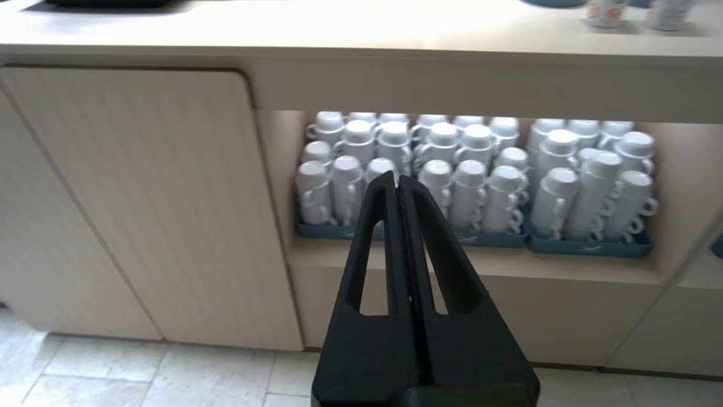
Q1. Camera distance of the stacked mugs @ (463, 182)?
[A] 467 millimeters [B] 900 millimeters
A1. [B] 900 millimeters

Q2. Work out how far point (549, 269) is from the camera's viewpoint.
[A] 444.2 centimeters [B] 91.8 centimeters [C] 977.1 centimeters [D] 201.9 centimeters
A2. [B] 91.8 centimeters

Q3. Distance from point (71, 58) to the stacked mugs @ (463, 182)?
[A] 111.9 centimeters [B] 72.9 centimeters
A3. [B] 72.9 centimeters

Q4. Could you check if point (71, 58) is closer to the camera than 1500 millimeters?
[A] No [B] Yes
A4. [B] Yes

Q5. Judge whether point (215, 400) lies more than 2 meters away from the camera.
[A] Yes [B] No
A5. [B] No

